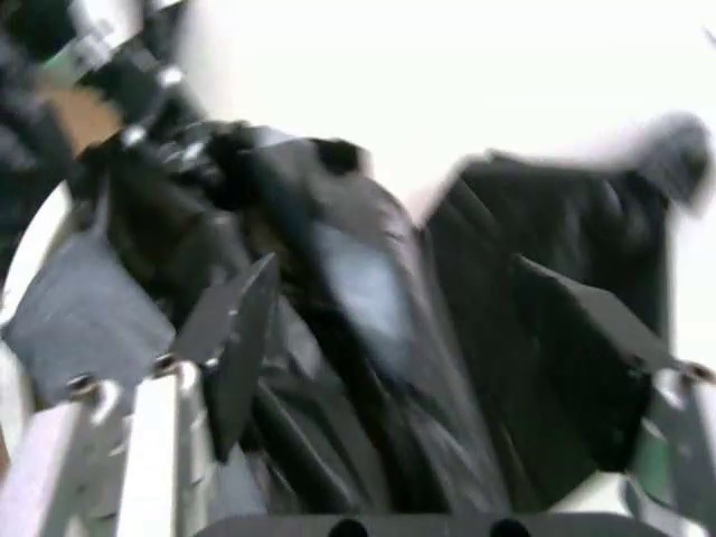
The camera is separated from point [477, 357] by 43.0 cm.
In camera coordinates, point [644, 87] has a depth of 37.1 cm.
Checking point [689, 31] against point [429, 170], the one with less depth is point [689, 31].
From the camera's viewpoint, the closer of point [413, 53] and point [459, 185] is point [459, 185].
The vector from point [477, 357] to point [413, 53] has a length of 32.0 cm.
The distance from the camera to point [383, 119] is 53.3 cm.
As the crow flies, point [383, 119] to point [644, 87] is 30.6 cm.
